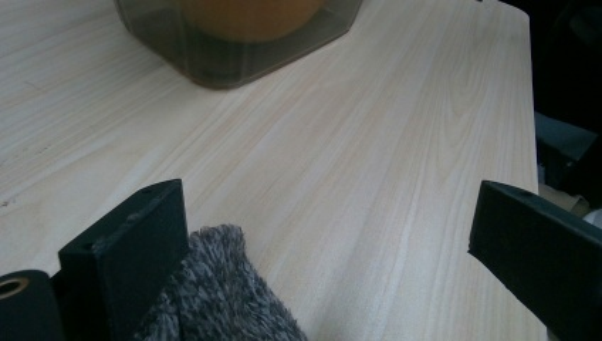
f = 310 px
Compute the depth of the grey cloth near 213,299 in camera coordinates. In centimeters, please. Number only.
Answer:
10.8
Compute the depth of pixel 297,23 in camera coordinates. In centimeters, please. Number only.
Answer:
23.7
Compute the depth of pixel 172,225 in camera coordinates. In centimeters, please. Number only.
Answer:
8.0
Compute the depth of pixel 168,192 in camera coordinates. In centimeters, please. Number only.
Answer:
7.8
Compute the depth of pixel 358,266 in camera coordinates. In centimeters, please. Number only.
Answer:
16.0
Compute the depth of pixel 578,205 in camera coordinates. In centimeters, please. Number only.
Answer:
36.4
